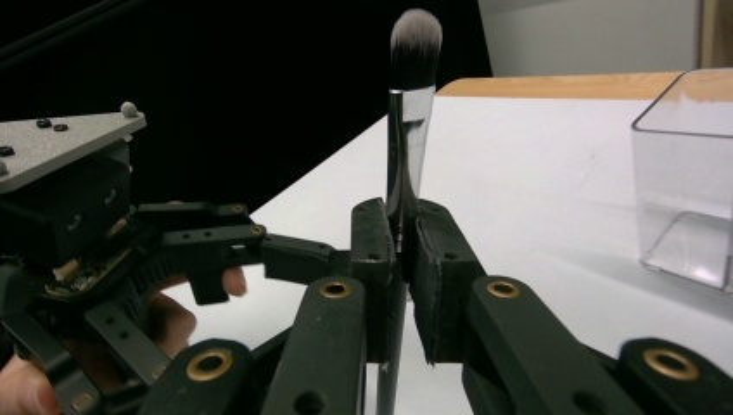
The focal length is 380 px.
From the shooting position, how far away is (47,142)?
14.5 cm

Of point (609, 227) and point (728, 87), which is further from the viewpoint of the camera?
point (609, 227)

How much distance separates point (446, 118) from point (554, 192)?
237mm

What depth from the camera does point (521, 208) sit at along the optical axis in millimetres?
322

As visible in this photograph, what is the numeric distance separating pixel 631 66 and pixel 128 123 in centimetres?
162.4

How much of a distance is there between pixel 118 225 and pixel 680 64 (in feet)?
5.286

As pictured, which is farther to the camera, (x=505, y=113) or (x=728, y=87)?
(x=505, y=113)

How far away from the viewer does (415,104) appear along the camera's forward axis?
8.1 centimetres

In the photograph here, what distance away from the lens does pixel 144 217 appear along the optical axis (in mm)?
186

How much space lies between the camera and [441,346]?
0.082 metres

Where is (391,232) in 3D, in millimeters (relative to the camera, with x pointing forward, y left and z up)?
(97, -7, -7)

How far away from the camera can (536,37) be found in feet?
4.928

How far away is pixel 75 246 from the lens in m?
0.153

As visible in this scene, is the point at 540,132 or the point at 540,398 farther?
the point at 540,132

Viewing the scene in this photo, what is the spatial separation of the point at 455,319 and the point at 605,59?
164.6 cm

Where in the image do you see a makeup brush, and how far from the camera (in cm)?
[407,156], 8.6 cm

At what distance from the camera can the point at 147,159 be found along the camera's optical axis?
42.06 inches

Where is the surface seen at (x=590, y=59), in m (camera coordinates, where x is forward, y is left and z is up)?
(1.404, -0.847, 0.555)
